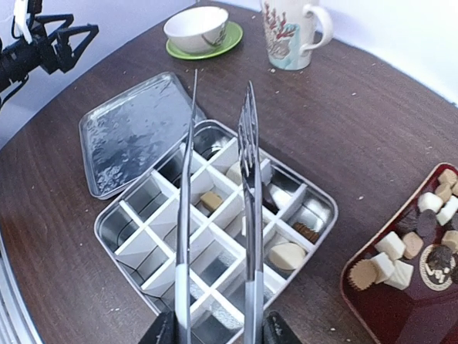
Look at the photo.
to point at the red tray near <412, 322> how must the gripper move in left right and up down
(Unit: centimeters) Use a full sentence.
Aiming the tool tip at the red tray near <412, 322> without moving forward requires 20.8cm right and 12.7cm down.
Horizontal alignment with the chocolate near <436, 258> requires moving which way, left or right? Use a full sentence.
To reach the chocolate near <436, 258>, the hand has to go right.
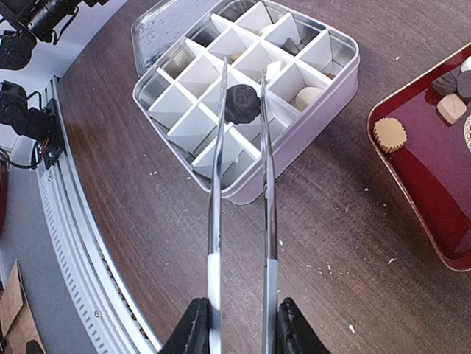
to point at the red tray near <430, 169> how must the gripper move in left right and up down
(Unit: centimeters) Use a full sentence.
Aiming the tool tip at the red tray near <430, 169> without moving forward requires 17.1cm right and 2.0cm up.
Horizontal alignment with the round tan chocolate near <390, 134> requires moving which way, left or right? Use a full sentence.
To reach the round tan chocolate near <390, 134>, the hand has to go right.
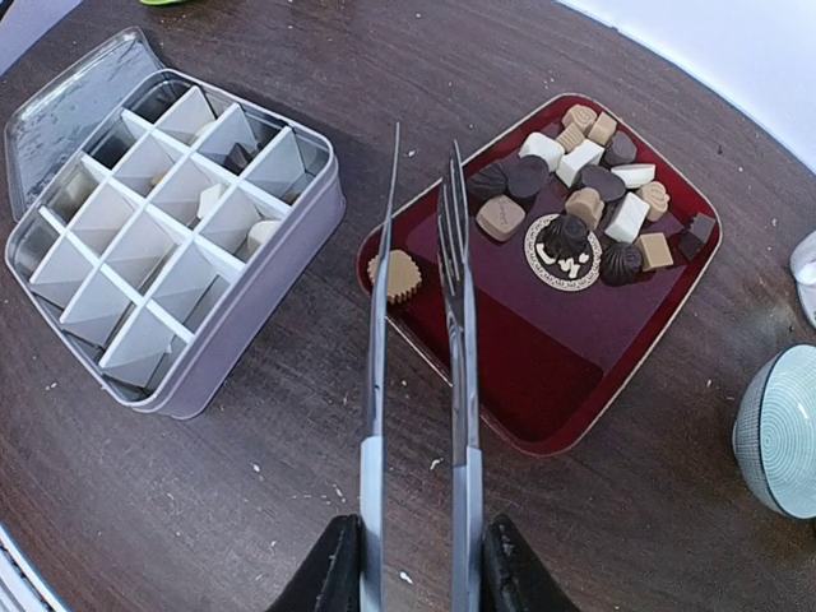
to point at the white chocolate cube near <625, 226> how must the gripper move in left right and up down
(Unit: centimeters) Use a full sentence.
Aiming the tool tip at the white chocolate cube near <625, 226> without moving forward requires 14.0cm right and 2.7cm up.
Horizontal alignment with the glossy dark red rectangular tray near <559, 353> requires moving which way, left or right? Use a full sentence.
To reach the glossy dark red rectangular tray near <559, 353>, the hand has to go right.
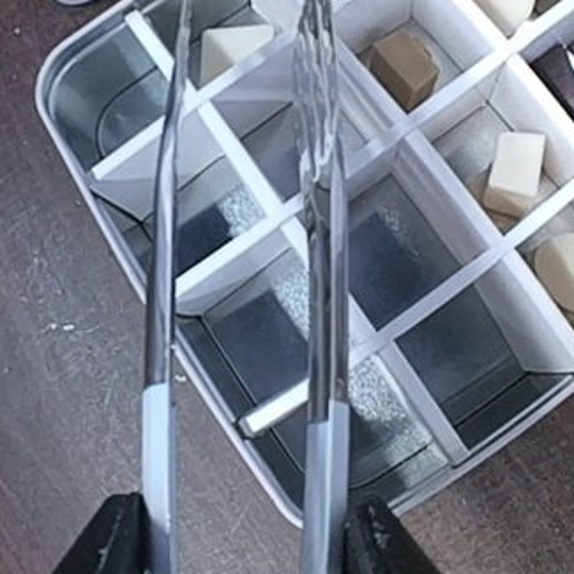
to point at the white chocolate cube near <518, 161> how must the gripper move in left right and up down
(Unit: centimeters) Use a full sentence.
Aiming the tool tip at the white chocolate cube near <518, 161> without moving forward requires 8.7cm right and 2.8cm up.
